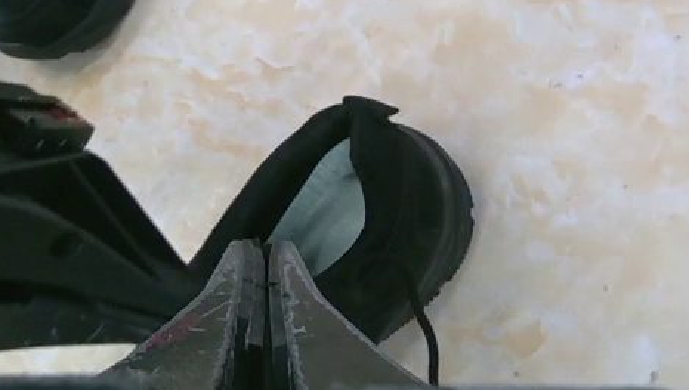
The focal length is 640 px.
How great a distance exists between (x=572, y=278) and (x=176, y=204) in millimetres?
227

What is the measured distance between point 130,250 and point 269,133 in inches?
7.93

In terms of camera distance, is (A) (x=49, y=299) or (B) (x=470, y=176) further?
(B) (x=470, y=176)

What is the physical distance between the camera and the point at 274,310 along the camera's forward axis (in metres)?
0.100

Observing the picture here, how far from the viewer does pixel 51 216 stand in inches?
5.94

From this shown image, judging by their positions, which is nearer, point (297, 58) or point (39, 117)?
point (39, 117)

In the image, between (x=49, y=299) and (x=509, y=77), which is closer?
(x=49, y=299)

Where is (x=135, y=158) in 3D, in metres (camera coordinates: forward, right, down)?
(0.403, -0.136, -0.024)

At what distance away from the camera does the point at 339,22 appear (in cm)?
40.5

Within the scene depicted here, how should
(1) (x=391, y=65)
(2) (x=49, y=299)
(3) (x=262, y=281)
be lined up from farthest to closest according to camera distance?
1. (1) (x=391, y=65)
2. (2) (x=49, y=299)
3. (3) (x=262, y=281)

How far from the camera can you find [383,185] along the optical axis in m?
0.260

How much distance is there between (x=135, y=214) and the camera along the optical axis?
0.214m

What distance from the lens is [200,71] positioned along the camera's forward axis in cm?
41.4

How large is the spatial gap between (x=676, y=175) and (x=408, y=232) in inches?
6.21

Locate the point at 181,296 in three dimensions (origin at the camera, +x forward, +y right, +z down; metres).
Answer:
(0.198, -0.051, 0.032)

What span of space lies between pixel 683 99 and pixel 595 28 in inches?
2.40

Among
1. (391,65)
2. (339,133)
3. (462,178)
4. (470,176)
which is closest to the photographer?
(339,133)

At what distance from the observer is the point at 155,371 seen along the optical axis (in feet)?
0.240

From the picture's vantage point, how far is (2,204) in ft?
0.438

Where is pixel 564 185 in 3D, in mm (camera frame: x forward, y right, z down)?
(349, 115, -6)

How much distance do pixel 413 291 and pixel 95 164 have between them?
152 millimetres

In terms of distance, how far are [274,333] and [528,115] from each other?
299 millimetres

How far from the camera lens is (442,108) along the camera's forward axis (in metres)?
0.375
